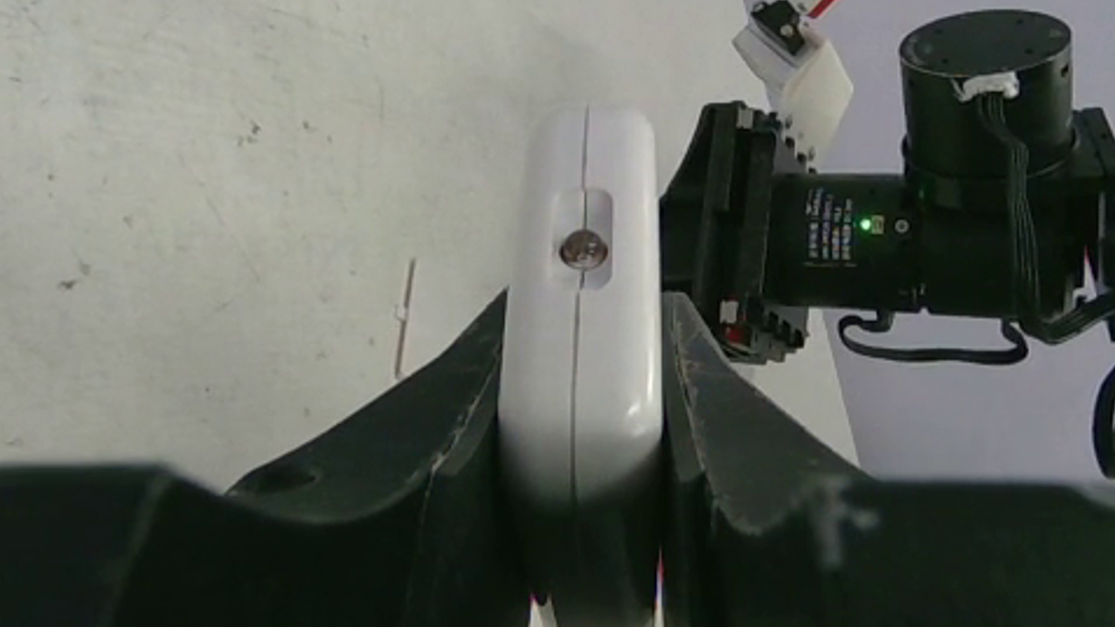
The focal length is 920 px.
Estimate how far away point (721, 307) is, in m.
0.363
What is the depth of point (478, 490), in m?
0.070
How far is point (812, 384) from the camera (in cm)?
76.3
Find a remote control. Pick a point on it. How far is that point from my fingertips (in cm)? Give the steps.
Where the fingertips would meet: pixel (600, 306), depth ≈ 14.9 cm
Remote control: pixel (592, 295), depth ≈ 9.6 cm
Forward = object depth - fingertip depth = 9.6 - 14.9 = -5.3 cm
Right of the fingertips ≈ 0.1 cm
Down from the fingertips ≈ -0.7 cm
Distance = √(forward² + right² + down²) = √((-5.3)² + 0.1² + (-0.7)²) = 5.3 cm
